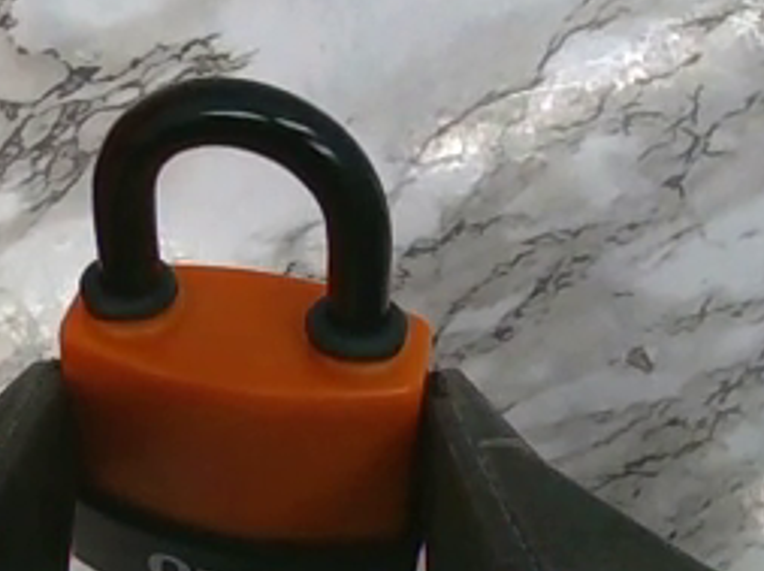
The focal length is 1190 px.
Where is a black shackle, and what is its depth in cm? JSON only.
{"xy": [252, 116], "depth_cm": 12.5}
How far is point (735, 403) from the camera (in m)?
0.282
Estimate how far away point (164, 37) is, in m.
0.282
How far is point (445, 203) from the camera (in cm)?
28.2
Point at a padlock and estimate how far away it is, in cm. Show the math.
Location: (246, 400)
Endpoints: (61, 341), (428, 363)
Span in the image = √((428 − 61)² + (363 − 341)²) = 368 px
Real span ≈ 4.2 cm
Distance from the camera = focal length × real span / span in the image = 1190 × 4.2 / 368 = 13.6 cm
